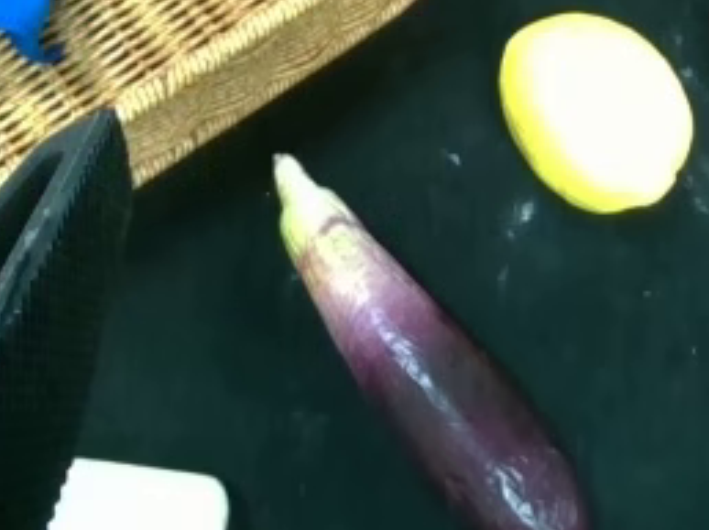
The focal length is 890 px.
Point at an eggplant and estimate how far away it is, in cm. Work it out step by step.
Location: (465, 421)
Endpoints: (371, 403), (459, 333)
Size in the image = √((459 - 371)² + (403 - 333)²) = 112 px
Physical size ≈ 3.8 cm
Distance = focal length · physical size / size in the image = 890 · 3.8 / 112 = 30.2 cm
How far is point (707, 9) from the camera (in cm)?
40.4
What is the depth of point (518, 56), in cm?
33.6
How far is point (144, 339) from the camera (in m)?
0.321
